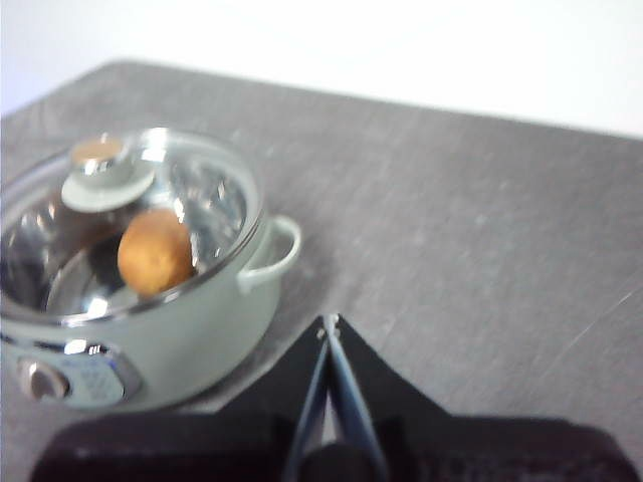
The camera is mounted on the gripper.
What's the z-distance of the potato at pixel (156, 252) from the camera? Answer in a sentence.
I'd say 39.4 cm.

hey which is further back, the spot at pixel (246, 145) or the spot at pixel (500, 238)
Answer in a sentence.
The spot at pixel (246, 145) is further.

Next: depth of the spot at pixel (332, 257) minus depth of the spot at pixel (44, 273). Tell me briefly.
About 10.3 cm further away.

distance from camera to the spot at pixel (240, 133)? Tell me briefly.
74.6 cm, roughly.

